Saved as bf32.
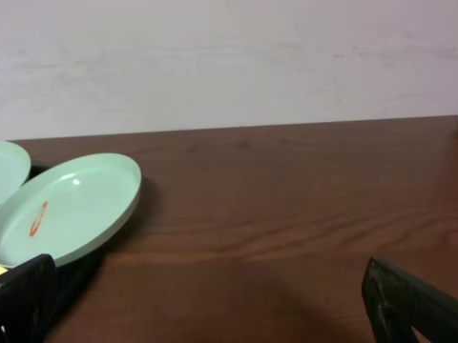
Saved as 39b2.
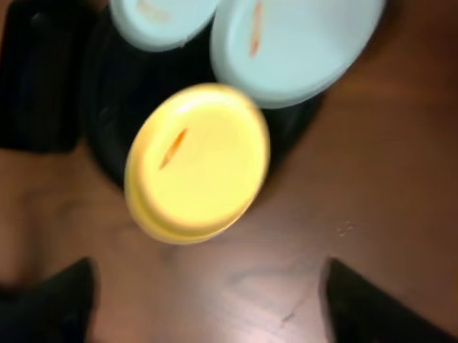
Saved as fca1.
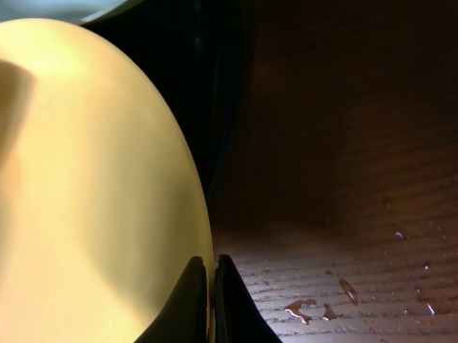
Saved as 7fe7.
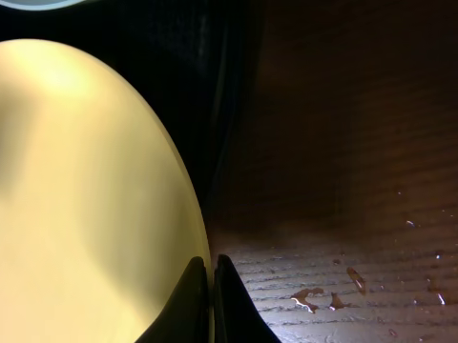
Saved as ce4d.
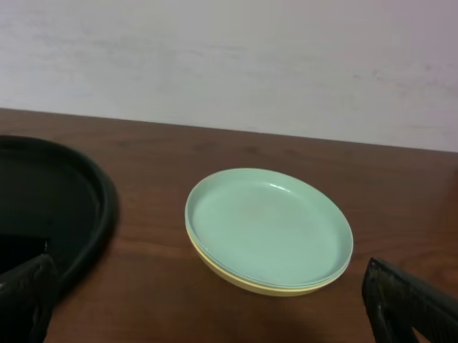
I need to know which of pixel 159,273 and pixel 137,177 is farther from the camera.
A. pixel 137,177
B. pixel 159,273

A

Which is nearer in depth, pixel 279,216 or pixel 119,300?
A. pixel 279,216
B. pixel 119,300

B

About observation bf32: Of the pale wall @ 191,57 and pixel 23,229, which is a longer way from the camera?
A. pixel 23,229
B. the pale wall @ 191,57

B

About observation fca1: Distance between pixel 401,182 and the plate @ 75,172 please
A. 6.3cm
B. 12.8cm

B

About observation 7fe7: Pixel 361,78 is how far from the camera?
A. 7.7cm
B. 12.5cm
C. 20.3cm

B

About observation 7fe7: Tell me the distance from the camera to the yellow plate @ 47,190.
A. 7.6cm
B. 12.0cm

B

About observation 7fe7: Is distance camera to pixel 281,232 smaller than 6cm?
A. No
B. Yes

A

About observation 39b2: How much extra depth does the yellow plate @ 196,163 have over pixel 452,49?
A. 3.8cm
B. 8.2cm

B

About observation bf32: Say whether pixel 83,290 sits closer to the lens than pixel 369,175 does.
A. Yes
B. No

A

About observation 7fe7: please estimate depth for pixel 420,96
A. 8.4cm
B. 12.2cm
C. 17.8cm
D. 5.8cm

B

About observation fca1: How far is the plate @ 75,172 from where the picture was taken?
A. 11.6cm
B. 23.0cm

A

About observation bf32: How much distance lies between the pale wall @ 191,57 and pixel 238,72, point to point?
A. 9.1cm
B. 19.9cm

A

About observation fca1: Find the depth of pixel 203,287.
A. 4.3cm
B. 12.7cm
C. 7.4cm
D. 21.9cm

C

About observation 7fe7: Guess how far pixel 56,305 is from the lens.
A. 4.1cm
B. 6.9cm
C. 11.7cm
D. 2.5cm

C

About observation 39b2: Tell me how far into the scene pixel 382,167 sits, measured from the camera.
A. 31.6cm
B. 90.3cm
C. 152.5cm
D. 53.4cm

A

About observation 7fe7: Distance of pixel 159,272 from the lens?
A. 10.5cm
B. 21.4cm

A

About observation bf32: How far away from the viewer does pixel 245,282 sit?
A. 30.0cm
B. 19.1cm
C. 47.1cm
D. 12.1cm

A

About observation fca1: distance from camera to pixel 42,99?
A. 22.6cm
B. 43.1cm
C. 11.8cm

C

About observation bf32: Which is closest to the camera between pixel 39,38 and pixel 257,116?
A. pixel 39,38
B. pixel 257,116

A

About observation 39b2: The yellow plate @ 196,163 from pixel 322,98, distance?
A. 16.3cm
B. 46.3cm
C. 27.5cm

A

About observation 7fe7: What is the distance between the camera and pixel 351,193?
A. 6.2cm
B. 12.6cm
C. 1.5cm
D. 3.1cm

B

